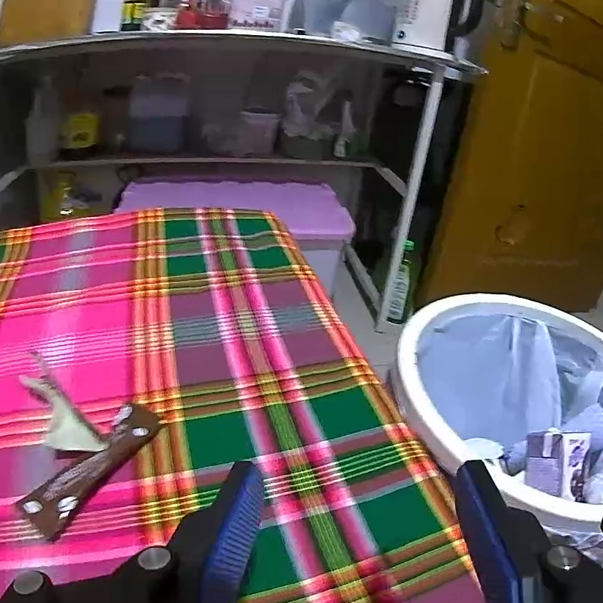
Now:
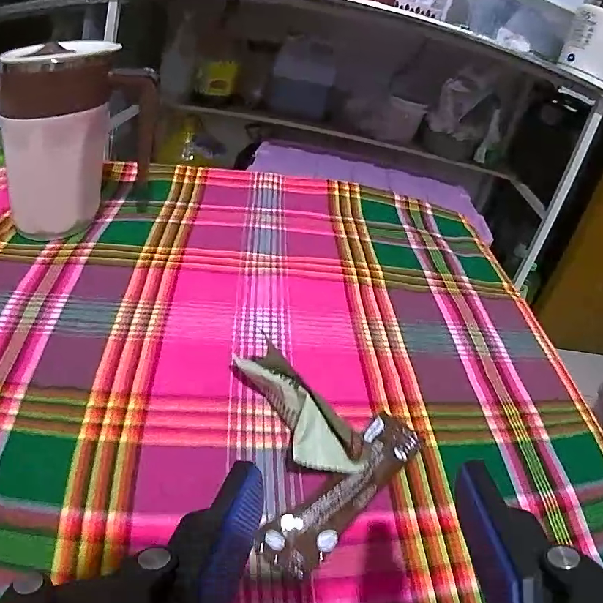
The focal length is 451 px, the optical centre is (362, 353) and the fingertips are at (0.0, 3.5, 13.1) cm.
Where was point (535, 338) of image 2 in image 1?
[314, 309]
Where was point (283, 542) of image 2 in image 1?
[39, 509]
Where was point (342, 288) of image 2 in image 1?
[127, 305]
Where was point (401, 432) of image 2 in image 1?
[145, 414]
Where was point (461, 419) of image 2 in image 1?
[214, 395]
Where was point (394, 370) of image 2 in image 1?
[158, 364]
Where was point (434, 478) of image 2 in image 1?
[176, 449]
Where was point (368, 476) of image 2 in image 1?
[107, 452]
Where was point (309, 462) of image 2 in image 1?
[60, 447]
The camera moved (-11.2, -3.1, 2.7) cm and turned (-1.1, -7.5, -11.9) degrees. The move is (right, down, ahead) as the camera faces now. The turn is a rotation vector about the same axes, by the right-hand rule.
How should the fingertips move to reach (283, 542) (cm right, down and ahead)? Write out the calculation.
Match in image 1: (39, 509)
Lens distortion: too large to triangulate
Depth ≈ 15.5 cm
Right of the camera ≈ -2.9 cm
Down from the camera ≈ 7.0 cm
From the fingertips = (right, down, depth) − fingertips = (-2.9, 7.0, 15.5) − (0.0, 3.5, 13.1) = (-2.9, 3.5, 2.4) cm
Between the fingers? no
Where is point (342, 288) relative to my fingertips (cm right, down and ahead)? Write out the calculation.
Match in image 1: (127, 305)
Lens distortion: too large to triangulate
Depth ≈ 29.9 cm
Right of the camera = (x − centre x) × depth / focal length = (342 − 362) × 29.9 / 451 = -1.3 cm
Down from the camera = (y − centre y) × depth / focal length = (288 − 353) × 29.9 / 451 = -4.3 cm
From the fingertips = (right, down, depth) − fingertips = (-1.3, -4.3, 29.9) − (0.0, 3.5, 13.1) = (-1.3, -7.8, 16.8) cm
Between the fingers? no
